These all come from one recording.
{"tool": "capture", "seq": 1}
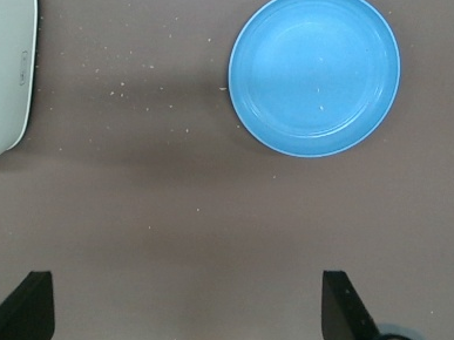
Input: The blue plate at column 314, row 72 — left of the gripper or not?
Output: No
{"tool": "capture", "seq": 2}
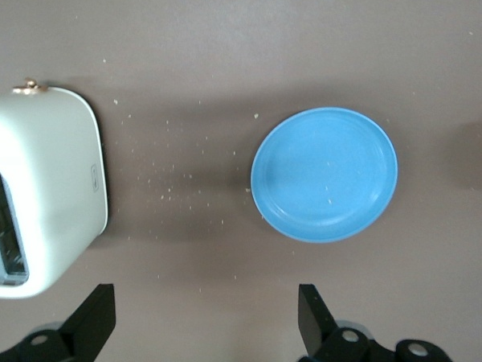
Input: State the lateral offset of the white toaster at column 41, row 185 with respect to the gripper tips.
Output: It's 18.8 centimeters to the left.
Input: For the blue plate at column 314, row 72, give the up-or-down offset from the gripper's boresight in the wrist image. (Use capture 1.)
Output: Moving 7.2 centimeters up aligns it.
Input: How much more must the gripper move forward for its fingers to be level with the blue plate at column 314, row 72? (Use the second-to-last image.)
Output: Around 38.3 centimeters to go.
